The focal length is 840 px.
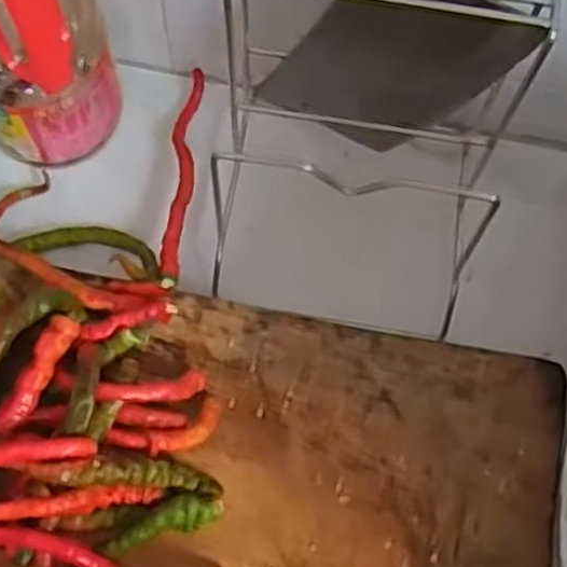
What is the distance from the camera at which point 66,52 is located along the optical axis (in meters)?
0.490

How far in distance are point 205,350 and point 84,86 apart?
0.182 meters

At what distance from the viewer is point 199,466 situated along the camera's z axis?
0.491m

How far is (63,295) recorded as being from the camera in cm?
48.0

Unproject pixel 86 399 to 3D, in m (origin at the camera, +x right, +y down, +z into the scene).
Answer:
(-0.107, 0.063, 0.444)

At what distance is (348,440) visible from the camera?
0.496 m

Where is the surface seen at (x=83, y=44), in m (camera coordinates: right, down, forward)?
(-0.124, -0.148, 0.511)

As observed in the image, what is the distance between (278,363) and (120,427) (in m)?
0.102

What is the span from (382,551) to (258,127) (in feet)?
0.947

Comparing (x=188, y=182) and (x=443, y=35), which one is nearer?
(x=443, y=35)

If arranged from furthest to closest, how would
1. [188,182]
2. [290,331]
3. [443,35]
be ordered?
1. [188,182]
2. [290,331]
3. [443,35]

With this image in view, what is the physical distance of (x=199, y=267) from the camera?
1.917ft

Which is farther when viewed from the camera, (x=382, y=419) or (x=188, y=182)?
(x=188, y=182)

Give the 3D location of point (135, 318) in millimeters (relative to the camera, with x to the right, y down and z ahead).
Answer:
(-88, 21, 489)

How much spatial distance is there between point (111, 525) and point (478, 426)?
22.0 centimetres

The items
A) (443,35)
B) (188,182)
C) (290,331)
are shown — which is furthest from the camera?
(188,182)

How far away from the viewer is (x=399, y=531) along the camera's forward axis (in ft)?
1.574

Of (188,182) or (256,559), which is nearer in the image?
(256,559)

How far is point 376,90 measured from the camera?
0.515 m

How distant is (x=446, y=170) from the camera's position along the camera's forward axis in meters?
0.595

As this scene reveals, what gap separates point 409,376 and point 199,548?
0.524 ft

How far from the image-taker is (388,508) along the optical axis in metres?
0.484

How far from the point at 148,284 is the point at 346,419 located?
144mm
